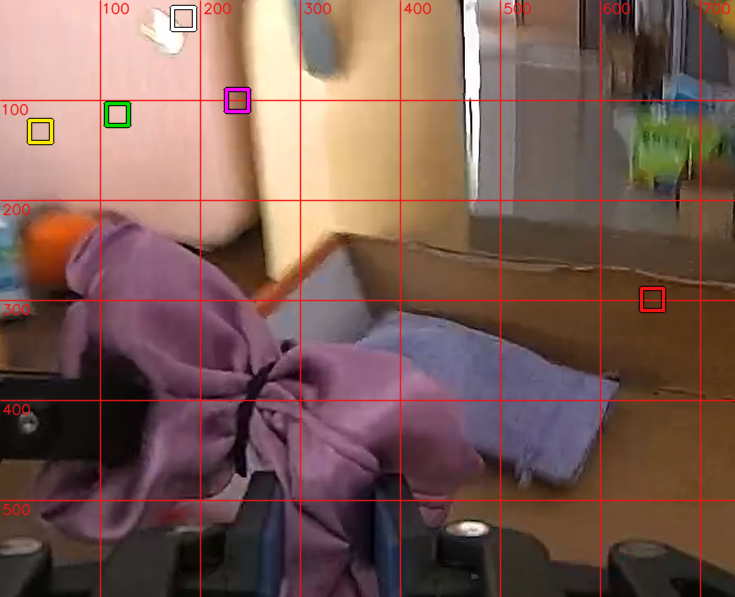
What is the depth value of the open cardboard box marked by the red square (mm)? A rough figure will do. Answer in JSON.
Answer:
{"result_mm": 411}
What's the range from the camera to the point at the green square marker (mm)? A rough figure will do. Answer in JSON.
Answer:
{"result_mm": 574}
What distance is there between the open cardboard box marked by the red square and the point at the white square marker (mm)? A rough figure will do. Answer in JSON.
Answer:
{"result_mm": 358}
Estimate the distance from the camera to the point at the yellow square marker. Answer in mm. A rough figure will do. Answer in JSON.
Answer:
{"result_mm": 601}
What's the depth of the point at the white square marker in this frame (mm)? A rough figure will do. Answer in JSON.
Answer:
{"result_mm": 524}
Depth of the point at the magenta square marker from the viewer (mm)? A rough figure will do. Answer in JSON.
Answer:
{"result_mm": 553}
